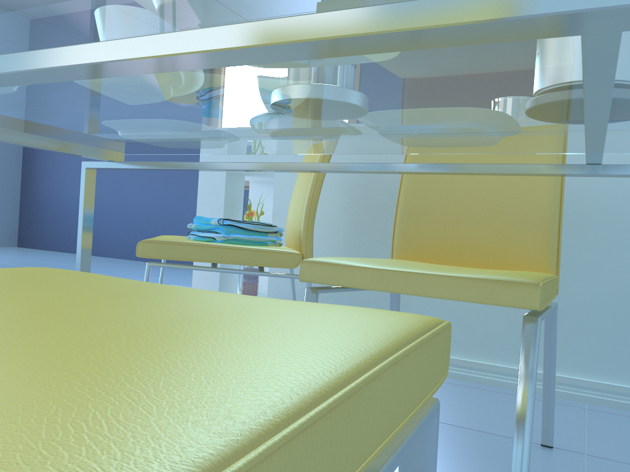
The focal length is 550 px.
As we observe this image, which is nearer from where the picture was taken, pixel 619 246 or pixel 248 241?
pixel 248 241

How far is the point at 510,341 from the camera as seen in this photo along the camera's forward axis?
5.25ft

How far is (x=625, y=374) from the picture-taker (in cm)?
147

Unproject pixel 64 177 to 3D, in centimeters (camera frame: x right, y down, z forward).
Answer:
(-260, -61, 567)

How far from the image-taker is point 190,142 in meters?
1.03

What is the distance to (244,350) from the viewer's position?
234 millimetres

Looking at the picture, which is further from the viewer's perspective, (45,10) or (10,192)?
(10,192)

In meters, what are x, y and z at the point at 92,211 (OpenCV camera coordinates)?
(-0.53, -0.06, 1.30)

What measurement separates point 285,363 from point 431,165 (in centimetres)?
74

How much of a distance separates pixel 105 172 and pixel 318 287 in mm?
4969

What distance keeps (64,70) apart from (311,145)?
0.59 meters

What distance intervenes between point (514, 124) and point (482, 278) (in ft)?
0.75

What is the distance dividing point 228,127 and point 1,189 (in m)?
5.91

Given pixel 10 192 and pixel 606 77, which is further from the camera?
pixel 10 192

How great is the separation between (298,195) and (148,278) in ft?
1.71

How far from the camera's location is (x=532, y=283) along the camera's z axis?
76cm

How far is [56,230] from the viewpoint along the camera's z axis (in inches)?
225

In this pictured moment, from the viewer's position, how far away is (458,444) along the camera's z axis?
1140mm

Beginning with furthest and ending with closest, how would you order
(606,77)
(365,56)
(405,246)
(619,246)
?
1. (619,246)
2. (405,246)
3. (365,56)
4. (606,77)

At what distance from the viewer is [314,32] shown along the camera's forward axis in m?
0.30

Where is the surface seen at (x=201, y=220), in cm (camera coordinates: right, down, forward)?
(-30, -4, 142)

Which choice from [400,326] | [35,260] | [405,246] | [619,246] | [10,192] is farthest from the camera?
[10,192]

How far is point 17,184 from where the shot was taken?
19.5 ft
